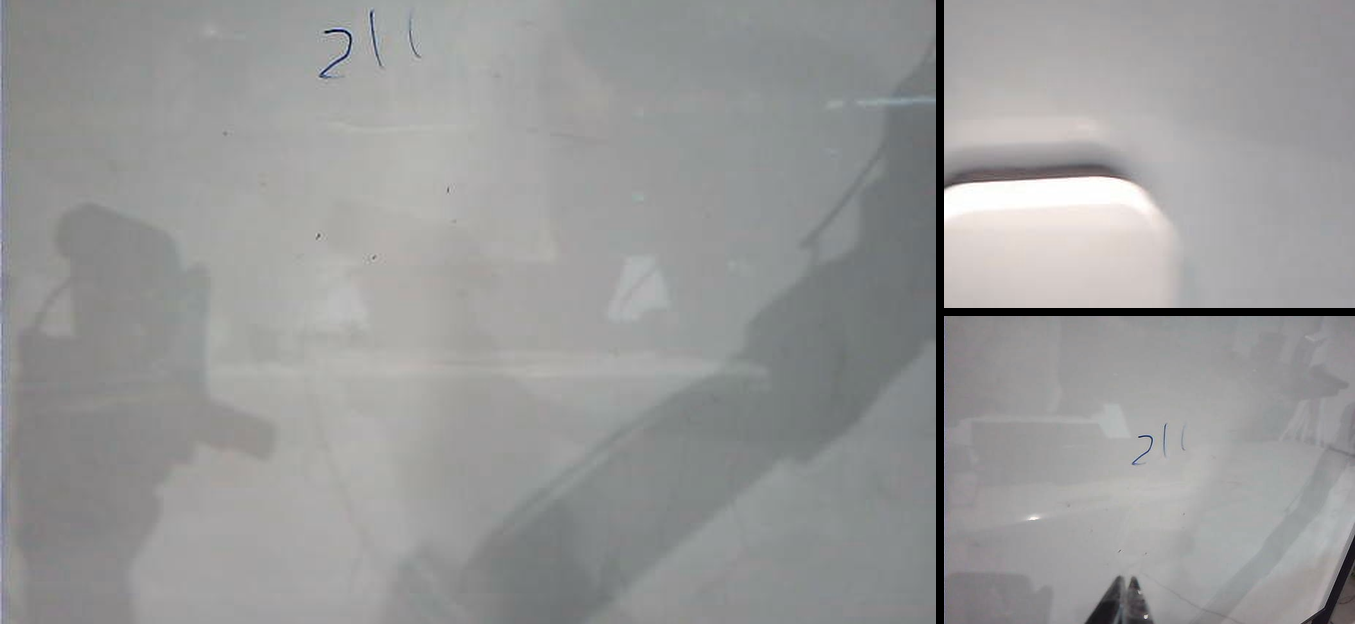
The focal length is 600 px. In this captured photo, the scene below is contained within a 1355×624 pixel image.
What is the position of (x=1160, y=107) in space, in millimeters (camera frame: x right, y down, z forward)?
(3, -11, 149)

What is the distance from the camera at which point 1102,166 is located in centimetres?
15.3

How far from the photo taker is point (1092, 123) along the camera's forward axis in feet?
0.48

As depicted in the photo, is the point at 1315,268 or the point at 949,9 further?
the point at 1315,268

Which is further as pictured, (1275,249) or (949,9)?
(1275,249)

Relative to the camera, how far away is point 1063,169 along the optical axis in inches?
5.92

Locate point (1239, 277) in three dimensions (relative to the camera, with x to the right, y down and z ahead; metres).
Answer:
(0.026, 0.036, 0.177)

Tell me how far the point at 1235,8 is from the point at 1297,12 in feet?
0.05

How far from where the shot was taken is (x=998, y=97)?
0.454 ft

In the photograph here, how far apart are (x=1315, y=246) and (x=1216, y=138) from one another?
0.163 ft

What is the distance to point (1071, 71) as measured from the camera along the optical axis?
5.50 inches

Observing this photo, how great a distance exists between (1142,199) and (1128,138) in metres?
0.02

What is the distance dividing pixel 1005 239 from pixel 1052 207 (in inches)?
0.57

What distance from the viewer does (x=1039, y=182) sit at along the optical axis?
147 mm

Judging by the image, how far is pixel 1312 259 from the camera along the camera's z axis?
7.16 inches

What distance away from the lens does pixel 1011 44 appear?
0.13 meters

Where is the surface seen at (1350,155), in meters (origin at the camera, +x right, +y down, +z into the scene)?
(0.054, 0.001, 0.170)

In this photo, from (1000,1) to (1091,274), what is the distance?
7.2cm

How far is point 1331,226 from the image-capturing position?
179 mm
